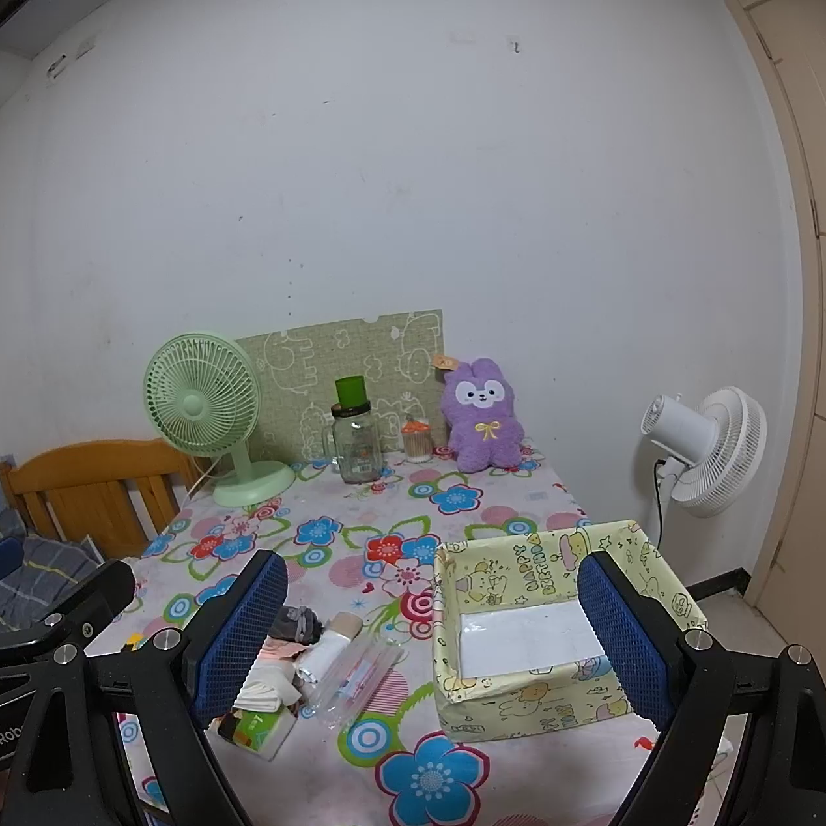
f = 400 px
- After a horizontal flip of the image, would the white fan seen at (x=714, y=445) sit on the left side of the purple plush rabbit?
- yes
- In a copy of this image mirrored top-to-bottom, is the purple plush rabbit to the left or right of the green desk fan seen at (x=200, y=380)?
- right
- If the arm must grab whichever item is horizontally nearer the right edge of the image, which does it take, the green desk fan seen at (x=200, y=380) or the white fan seen at (x=714, y=445)?
- the white fan
